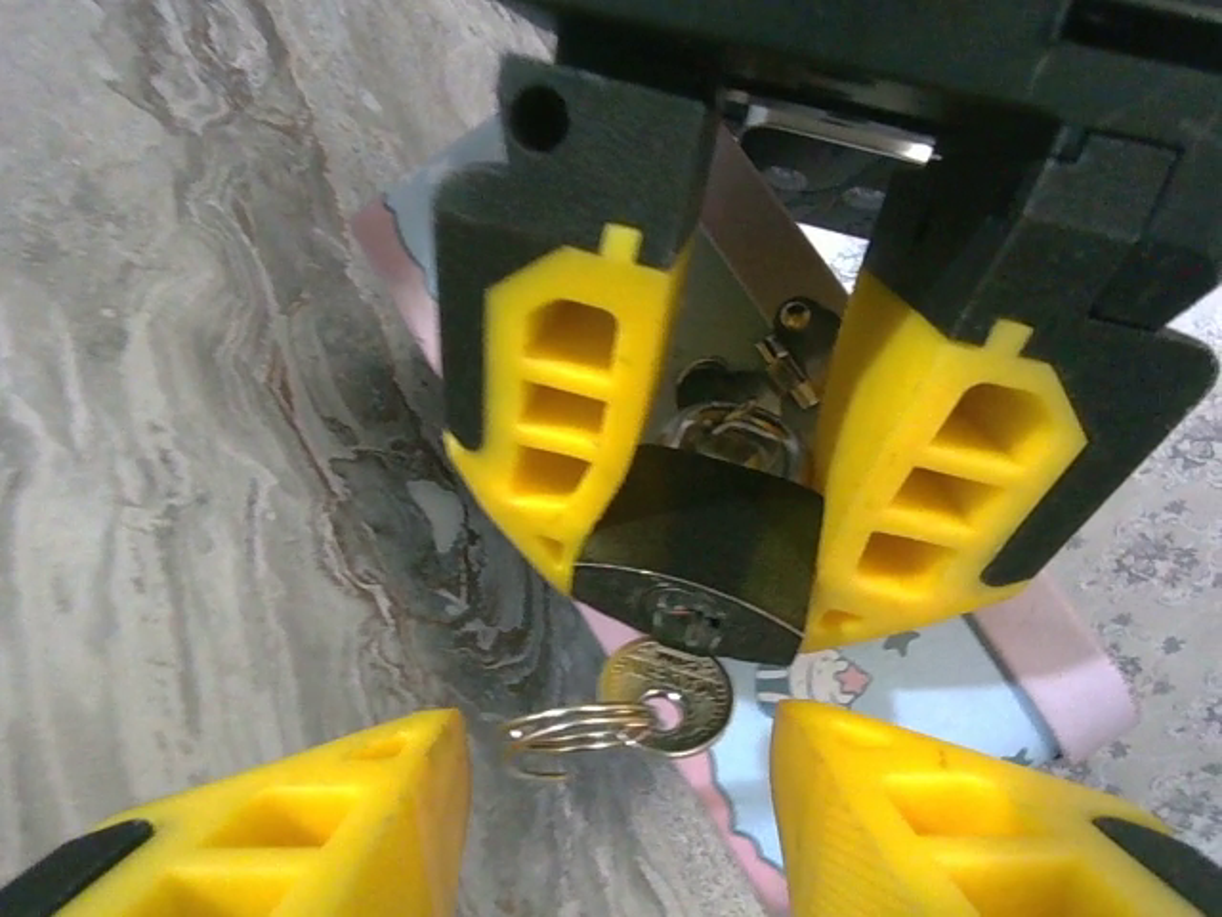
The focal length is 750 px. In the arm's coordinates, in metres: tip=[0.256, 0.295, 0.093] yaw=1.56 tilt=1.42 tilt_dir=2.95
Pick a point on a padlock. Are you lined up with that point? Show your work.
Padlock: at (697, 554)
Spot straight below the gripper: (276, 895)
Gap right in the image ≈ -0.006 m (measured in the arm's xy plane; from this camera angle, the point appears right of the landing spot)
Gap up in the image ≈ 0.017 m
Image right, in the arm's axes = (cos(yaw), sin(yaw)) = (cos(1.56), sin(1.56)) = (0.011, 1.000)
Image up, in the arm's axes = (-sin(yaw), cos(yaw)) = (-1.000, 0.011)
Move = gap right × image right + gap up × image up = -0.006 × (0.011, 1.000) + 0.017 × (-1.000, 0.011) = (-0.017, -0.006) m
New position = tip + move = (0.256, 0.295) + (-0.017, -0.006) = (0.239, 0.289) m
Length of the move = √((-0.017)² + (-0.006)²) = 0.018 m
Lined up (within 0.02 m)? 0.018 < 0.02, so yes
